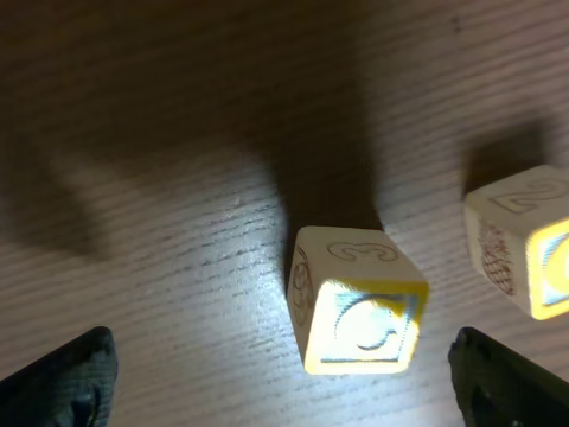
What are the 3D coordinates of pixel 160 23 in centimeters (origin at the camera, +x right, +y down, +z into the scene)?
(-3.0, -4.6, 9.3)

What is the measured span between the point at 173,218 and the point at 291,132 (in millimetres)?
42

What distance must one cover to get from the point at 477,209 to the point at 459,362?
4.7 cm

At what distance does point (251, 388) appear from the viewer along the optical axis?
0.462ft

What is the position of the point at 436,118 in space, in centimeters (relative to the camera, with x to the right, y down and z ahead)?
(4.4, -2.8, 11.2)

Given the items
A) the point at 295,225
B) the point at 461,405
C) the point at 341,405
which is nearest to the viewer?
the point at 461,405

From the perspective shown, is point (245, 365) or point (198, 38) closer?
point (198, 38)

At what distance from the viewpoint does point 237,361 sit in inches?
5.31

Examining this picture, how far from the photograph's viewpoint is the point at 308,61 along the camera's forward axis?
0.101m

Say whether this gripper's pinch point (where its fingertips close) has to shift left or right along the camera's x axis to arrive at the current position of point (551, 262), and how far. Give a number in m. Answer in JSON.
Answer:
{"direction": "right", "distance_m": 0.071}

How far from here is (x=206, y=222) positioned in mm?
114

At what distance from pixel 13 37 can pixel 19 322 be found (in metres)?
0.082

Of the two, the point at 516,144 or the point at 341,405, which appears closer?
the point at 516,144

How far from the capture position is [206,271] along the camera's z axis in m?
0.120

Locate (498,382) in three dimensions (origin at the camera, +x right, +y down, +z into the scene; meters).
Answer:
(0.042, 0.033, 0.076)

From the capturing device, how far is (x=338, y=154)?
4.41 inches

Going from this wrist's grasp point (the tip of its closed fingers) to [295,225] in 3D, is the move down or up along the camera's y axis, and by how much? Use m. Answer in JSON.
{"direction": "up", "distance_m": 0.030}

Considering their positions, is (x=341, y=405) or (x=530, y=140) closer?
(x=530, y=140)

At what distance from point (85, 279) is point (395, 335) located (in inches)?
3.58

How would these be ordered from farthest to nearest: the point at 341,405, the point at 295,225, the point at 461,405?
1. the point at 341,405
2. the point at 295,225
3. the point at 461,405

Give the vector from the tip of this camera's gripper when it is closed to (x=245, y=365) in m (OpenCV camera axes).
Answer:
(-0.012, 0.020, 0.041)

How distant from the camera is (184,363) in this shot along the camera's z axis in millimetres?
132

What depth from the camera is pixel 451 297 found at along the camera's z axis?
5.45 inches

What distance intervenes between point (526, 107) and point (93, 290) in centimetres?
14.3

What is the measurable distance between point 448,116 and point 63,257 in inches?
4.73

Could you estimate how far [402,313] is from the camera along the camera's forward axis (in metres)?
0.098

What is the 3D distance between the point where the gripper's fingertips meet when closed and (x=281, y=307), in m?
0.034
